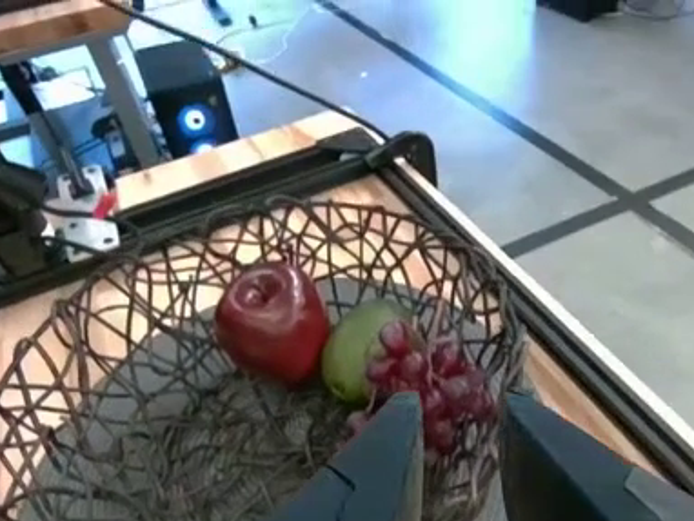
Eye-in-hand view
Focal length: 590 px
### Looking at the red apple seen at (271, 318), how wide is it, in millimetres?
Maybe 77 millimetres.

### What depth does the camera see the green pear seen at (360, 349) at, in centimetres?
I'd say 39.5 centimetres.

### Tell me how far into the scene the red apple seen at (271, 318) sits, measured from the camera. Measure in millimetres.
It's 397 millimetres away.

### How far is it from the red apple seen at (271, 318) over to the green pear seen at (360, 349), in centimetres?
Around 6.3 centimetres, point to point.

